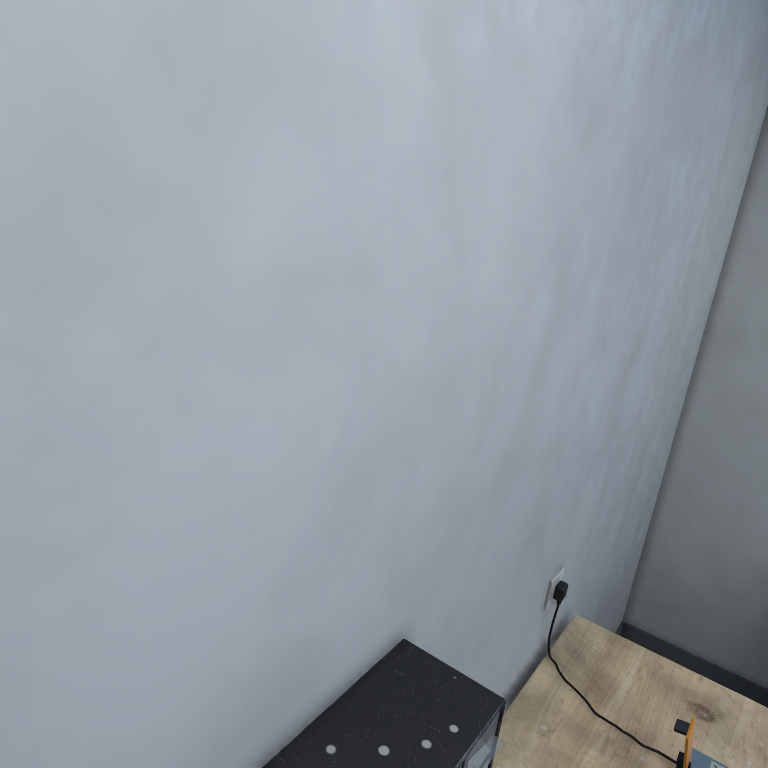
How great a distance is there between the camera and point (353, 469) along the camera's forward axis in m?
0.64

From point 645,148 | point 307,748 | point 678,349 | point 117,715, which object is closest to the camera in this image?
point 117,715

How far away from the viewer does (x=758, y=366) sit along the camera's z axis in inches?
92.53

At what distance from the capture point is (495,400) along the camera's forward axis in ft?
2.95

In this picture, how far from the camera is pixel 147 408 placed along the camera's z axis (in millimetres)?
413

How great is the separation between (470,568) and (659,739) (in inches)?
30.18

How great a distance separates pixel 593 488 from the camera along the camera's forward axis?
1596 mm

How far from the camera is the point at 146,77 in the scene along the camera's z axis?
351mm

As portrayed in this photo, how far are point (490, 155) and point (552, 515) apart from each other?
0.88 metres

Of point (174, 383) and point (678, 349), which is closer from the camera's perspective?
point (174, 383)

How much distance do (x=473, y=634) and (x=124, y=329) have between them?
939mm

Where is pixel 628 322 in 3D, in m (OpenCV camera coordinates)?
(0.561, -0.141, 1.414)

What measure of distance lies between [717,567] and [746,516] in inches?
10.36

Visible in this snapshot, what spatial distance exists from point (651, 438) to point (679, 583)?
949mm

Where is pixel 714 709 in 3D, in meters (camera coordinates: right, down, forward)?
(0.789, 0.777, 1.472)

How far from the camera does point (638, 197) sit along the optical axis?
120.5 centimetres

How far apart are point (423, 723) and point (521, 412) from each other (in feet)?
1.58

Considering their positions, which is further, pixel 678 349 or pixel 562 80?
pixel 678 349

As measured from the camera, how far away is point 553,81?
76.8 cm

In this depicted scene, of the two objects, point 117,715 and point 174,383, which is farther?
point 117,715

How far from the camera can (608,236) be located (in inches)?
44.06

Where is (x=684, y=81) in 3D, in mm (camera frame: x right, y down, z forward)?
(606, -610, 1243)

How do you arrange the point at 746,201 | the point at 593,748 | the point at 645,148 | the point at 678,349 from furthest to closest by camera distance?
1. the point at 746,201
2. the point at 678,349
3. the point at 593,748
4. the point at 645,148
